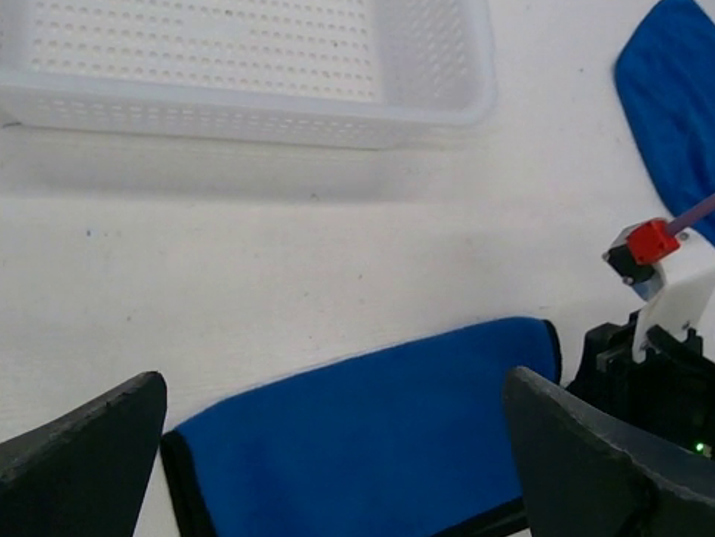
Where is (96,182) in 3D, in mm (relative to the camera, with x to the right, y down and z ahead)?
(-176, -58, 390)

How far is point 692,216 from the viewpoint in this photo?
324 mm

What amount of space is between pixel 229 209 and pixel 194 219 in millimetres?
26

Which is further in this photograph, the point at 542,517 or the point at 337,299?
the point at 337,299

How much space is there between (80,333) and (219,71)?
21.8cm

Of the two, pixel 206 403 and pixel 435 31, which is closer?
pixel 206 403

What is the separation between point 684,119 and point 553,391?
0.580m

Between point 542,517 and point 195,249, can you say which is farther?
point 195,249

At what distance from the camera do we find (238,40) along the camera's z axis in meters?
0.455

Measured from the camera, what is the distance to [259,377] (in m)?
0.383

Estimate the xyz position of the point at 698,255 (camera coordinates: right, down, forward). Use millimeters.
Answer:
(187, -7, 311)

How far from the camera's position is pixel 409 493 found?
1.238 ft

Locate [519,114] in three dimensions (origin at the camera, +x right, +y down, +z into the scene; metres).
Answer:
(0.148, -0.141, 0.527)

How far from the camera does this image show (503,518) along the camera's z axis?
0.398m

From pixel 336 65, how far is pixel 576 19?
0.285 meters

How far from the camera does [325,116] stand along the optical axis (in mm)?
347

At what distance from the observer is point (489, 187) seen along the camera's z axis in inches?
19.37

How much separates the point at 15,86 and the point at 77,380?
17.0 cm

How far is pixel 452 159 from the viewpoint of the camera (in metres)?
0.489

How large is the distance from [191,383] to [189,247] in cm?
9.2

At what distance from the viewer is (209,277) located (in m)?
0.394

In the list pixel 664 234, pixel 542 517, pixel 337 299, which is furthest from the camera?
pixel 337 299

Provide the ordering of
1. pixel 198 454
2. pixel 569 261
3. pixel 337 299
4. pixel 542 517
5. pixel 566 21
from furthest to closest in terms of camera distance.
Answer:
pixel 566 21
pixel 569 261
pixel 337 299
pixel 198 454
pixel 542 517
